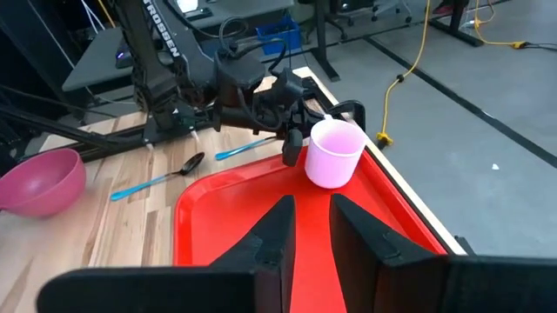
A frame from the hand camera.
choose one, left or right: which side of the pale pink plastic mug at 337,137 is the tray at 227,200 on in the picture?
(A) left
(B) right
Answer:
(A)
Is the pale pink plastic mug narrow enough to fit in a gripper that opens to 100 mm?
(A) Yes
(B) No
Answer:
(A)
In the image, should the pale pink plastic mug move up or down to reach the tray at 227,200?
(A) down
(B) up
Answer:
(A)
